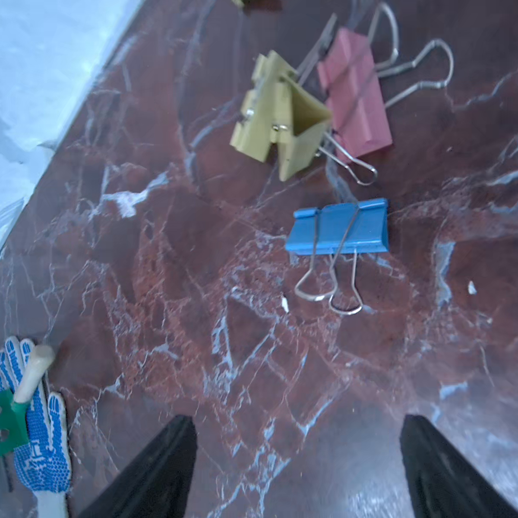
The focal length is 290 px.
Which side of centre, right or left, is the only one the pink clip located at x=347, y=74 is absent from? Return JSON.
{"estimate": "left"}

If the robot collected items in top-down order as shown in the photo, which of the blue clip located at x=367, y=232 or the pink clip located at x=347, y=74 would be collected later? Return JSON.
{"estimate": "the blue clip"}

